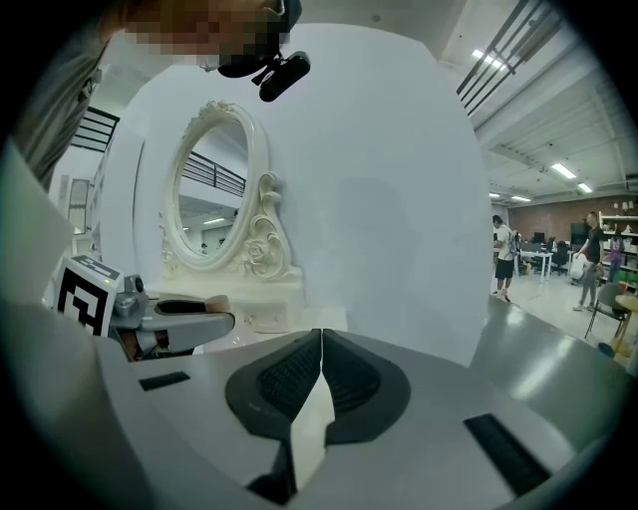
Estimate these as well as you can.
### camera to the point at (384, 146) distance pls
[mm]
Depth: 379 millimetres.

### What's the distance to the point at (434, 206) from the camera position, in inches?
The point at (434, 206) sits about 14.7 inches away.

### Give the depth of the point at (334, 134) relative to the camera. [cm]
That's 39.5 centimetres.

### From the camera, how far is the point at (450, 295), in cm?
It's 38.1 centimetres away.

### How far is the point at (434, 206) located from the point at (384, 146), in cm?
Approximately 23.4 centimetres.

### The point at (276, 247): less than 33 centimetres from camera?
No

